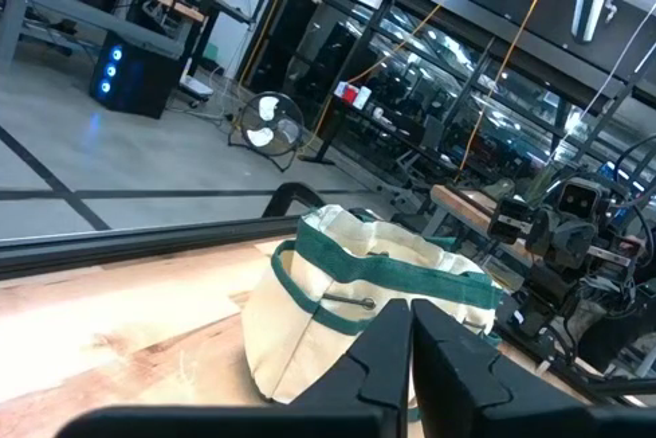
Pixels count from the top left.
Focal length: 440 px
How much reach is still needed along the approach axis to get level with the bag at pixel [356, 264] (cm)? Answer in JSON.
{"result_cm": 17.5}

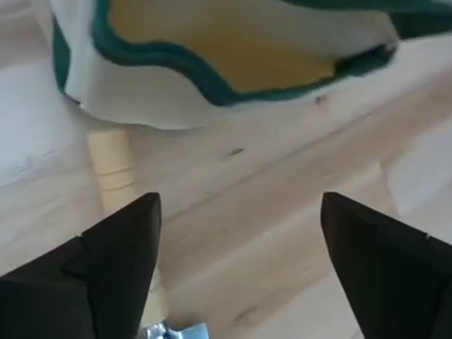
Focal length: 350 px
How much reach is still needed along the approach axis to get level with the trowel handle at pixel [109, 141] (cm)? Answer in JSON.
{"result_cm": 6.8}

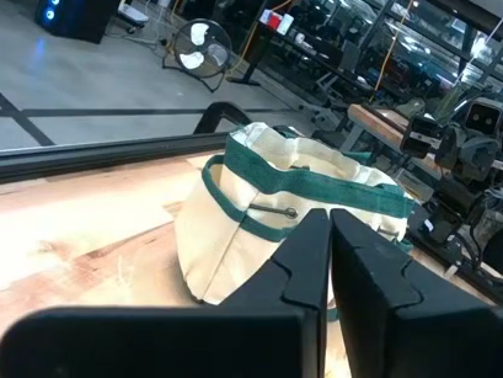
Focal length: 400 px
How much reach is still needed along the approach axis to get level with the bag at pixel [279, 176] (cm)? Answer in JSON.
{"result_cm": 17.6}

